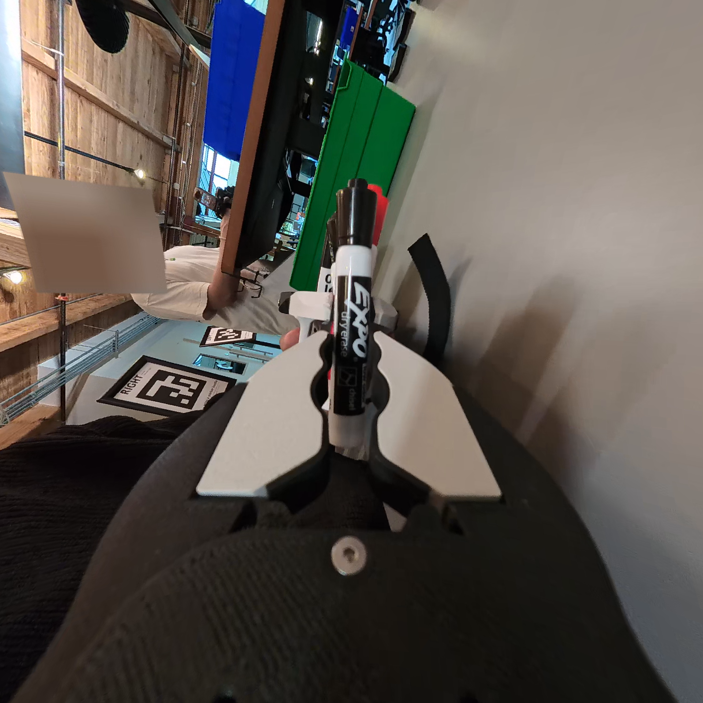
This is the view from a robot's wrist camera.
Work out how far the surface at (425, 702) is from the camera's viewpoint.
1. 52 mm 2. 37 mm 3. 26 mm
Answer:
2. 37 mm
Which object, the surface at (561, 157) or the surface at (196, 34), has more distance to the camera?
1. the surface at (196, 34) 2. the surface at (561, 157)
Answer:
1. the surface at (196, 34)
Give an estimate of the distance between the surface at (14, 318) and the surface at (561, 157).
1. 4736 mm 2. 2477 mm
Answer:
1. 4736 mm
Please identify which of the surface at (14, 318) and the surface at (512, 131) is nearest the camera.
1. the surface at (14, 318) 2. the surface at (512, 131)
Answer:
2. the surface at (512, 131)
What depth does the camera see the surface at (136, 27) at?
1. 3744 mm 2. 1889 mm
Answer:
1. 3744 mm
